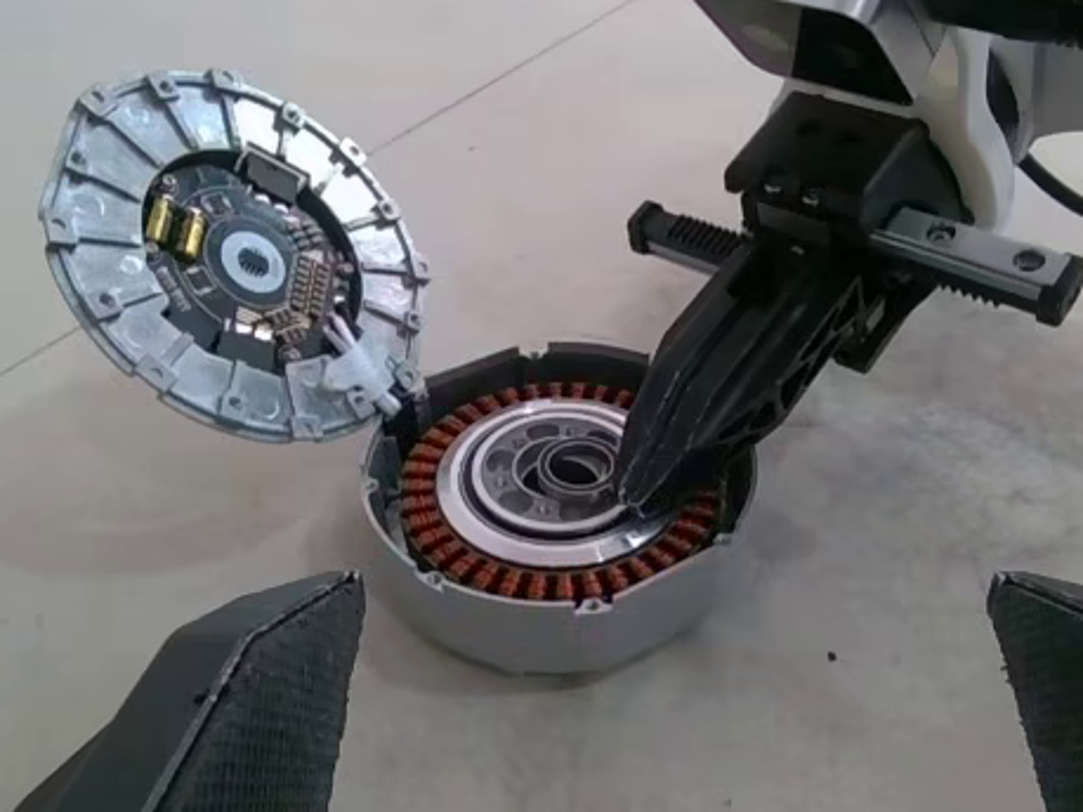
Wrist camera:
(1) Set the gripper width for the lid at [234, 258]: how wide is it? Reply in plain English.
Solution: The lid at [234, 258] has a width of 88 millimetres.
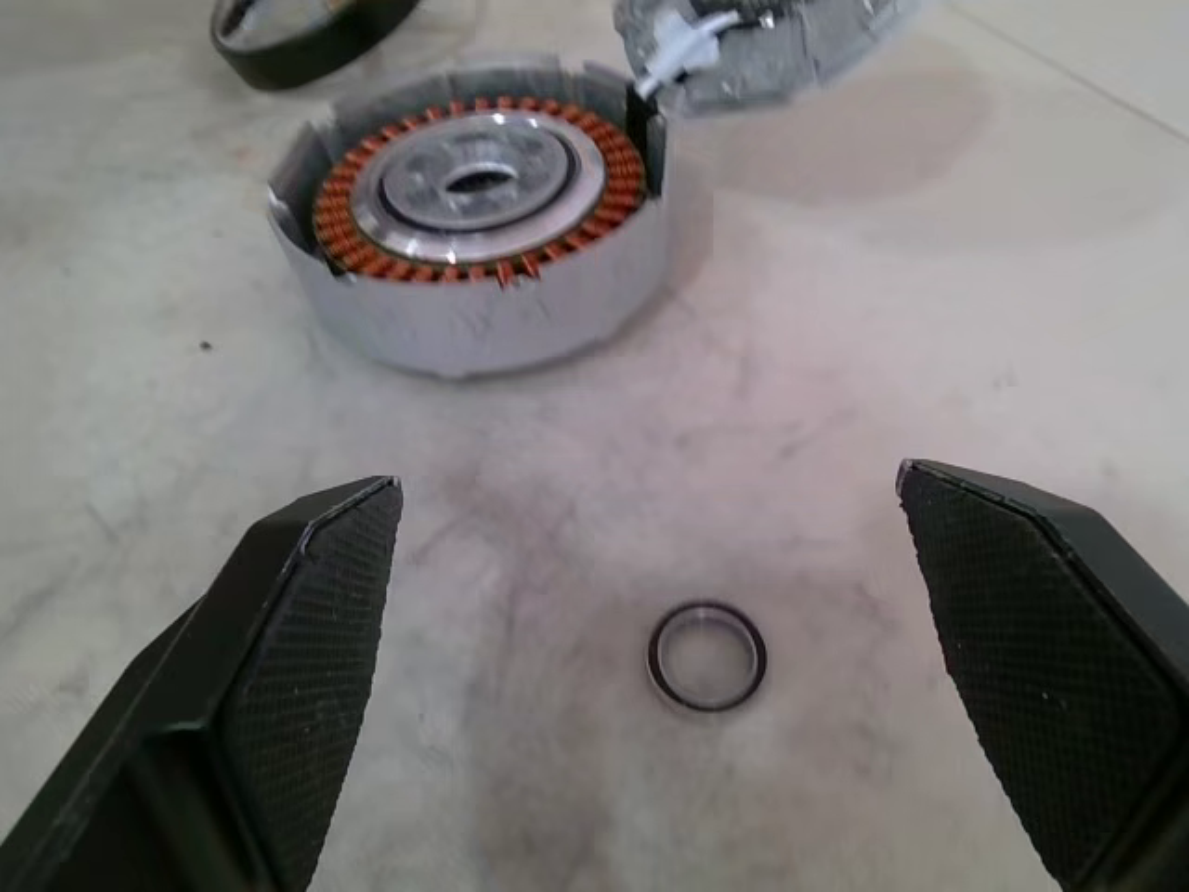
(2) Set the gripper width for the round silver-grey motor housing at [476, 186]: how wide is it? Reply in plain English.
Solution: The round silver-grey motor housing at [476, 186] has a width of 84 millimetres.
